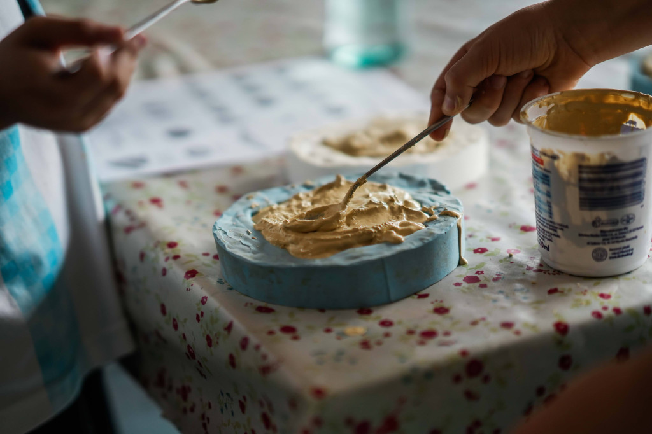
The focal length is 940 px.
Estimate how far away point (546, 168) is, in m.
0.58
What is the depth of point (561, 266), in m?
0.60
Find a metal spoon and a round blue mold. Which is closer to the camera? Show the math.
Metal spoon: pixel (337, 209), depth: about 63.6 cm
Round blue mold: pixel (340, 267), depth: about 57.5 cm
Compare the depths: 57.5 < 63.6
Answer: round blue mold
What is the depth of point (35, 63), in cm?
55.7
